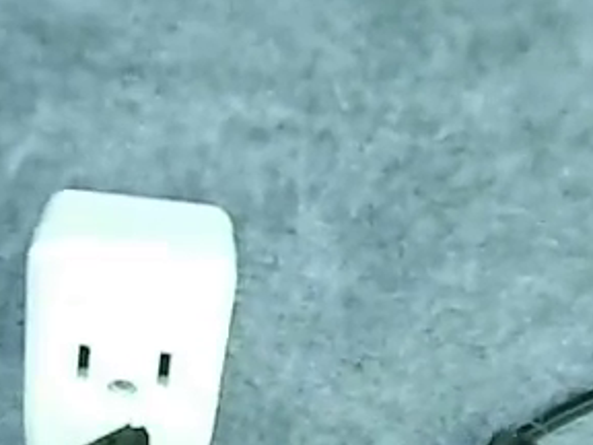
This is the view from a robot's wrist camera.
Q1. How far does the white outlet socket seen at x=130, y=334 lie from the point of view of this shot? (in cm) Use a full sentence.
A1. The white outlet socket seen at x=130, y=334 lies at roughly 13.2 cm from the camera.

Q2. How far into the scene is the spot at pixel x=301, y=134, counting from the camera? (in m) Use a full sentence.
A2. Relative to the camera, the spot at pixel x=301, y=134 sits at a depth of 0.142 m.

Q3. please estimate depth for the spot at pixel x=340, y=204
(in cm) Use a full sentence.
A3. The estimated depth of the spot at pixel x=340, y=204 from the camera is 14.8 cm.

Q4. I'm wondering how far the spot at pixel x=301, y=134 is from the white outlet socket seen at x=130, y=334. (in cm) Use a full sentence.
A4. The 3D distance between the white outlet socket seen at x=130, y=334 and the spot at pixel x=301, y=134 comes to 4.0 cm.

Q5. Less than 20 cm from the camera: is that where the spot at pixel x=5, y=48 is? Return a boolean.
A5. True

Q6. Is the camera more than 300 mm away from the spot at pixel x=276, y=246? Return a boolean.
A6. False

